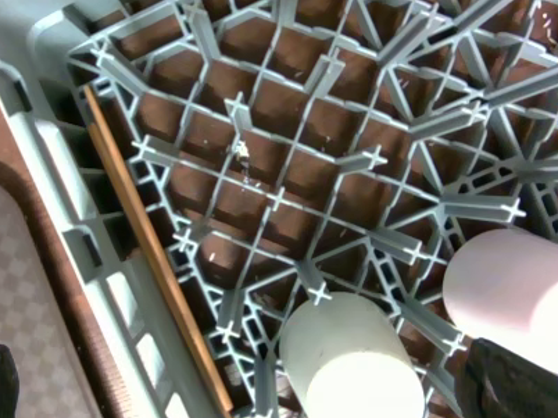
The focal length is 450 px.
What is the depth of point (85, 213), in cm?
25.5
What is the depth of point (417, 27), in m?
0.272
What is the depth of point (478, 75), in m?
0.297
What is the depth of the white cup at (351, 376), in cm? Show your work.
Actual size ≈ 5.9 cm
Edges: (301, 402), (404, 350)
Apparent size = sqrt((404 - 301)^2 + (402 - 350)^2) = 115 px
Distance = focal length * actual size / apparent size = 450 * 5.9 / 115 = 23.1 cm
